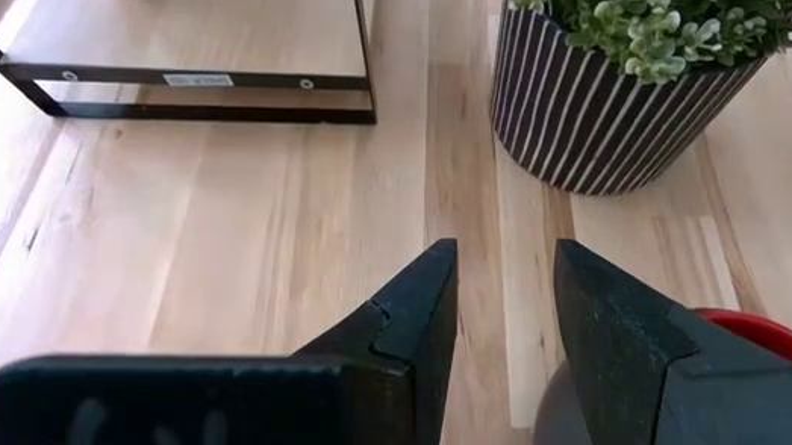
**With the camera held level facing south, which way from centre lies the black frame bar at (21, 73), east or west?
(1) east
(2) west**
1

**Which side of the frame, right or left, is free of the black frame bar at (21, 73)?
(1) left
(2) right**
2

